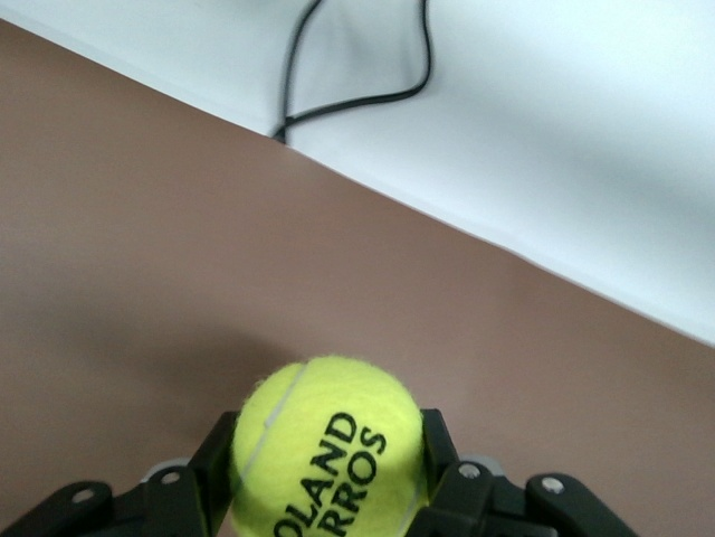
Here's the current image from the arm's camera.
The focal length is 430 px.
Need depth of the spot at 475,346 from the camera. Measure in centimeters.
30.0 cm or so.
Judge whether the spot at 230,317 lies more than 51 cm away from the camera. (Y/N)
N.
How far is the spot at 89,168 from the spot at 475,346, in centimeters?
They're about 28.6 cm apart.
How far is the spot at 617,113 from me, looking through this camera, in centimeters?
35.3 cm.
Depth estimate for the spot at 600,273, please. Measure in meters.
About 0.330 m from the camera.
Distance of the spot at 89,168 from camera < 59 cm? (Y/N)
Y.
